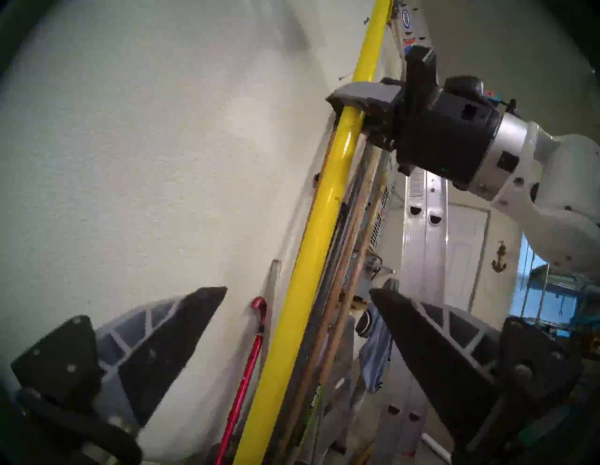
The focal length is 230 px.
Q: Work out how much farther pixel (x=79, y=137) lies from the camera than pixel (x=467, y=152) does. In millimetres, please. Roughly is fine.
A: 56
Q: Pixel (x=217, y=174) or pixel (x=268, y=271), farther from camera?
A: pixel (x=268, y=271)
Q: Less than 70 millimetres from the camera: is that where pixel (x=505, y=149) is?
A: no
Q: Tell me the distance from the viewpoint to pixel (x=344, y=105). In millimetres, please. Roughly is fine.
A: 227
